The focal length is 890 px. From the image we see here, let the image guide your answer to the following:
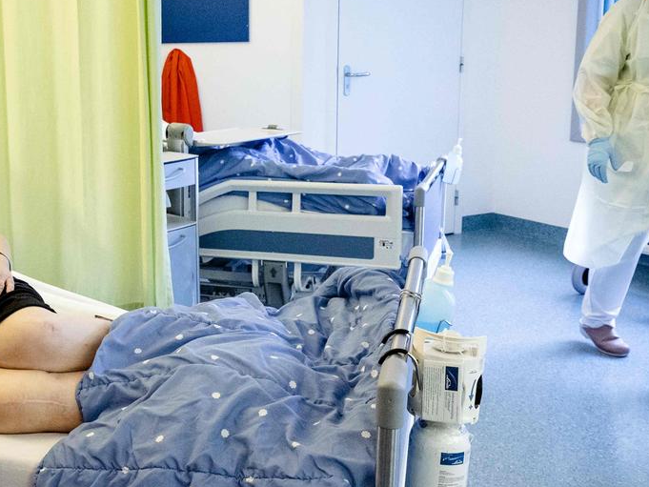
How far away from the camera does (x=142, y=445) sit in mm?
1543

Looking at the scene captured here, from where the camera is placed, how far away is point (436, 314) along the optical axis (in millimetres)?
2351

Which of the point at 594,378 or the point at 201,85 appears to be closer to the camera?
the point at 594,378

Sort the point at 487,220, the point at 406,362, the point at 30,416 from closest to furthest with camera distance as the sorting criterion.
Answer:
the point at 406,362 → the point at 30,416 → the point at 487,220

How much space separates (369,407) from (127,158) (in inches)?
62.2

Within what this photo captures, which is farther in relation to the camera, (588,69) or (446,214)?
(446,214)

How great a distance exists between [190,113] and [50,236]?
2.34 meters

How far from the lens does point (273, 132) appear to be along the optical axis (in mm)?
3862

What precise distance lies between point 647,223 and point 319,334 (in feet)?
5.89

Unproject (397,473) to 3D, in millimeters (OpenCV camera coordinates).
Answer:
(119, 373, 1458)

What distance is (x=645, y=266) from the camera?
5.21m

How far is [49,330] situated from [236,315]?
425mm

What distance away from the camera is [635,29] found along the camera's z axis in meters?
3.33

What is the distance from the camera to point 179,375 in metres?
1.73

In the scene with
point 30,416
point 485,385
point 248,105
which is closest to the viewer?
point 30,416

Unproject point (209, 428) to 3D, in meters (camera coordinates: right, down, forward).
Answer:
(-0.20, 0.32, 1.54)

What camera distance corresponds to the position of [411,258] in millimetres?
2187

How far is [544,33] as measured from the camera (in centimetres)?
560

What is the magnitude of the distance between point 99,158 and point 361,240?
39.6 inches

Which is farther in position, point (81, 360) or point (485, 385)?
point (485, 385)

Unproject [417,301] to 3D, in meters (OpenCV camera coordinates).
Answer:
(0.19, 0.12, 1.87)

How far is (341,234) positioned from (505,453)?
99 cm

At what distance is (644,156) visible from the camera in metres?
3.35
